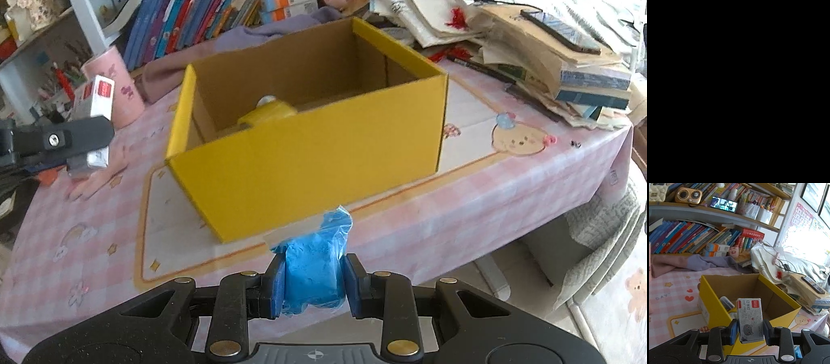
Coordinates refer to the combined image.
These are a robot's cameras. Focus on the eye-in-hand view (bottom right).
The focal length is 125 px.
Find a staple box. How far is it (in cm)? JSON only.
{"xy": [750, 319], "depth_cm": 13.6}
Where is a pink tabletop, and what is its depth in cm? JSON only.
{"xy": [667, 296], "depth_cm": 36.3}
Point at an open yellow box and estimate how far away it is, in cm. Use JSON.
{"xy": [716, 308], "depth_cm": 27.2}
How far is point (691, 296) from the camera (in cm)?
41.1
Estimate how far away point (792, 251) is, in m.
1.566
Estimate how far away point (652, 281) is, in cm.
39.3
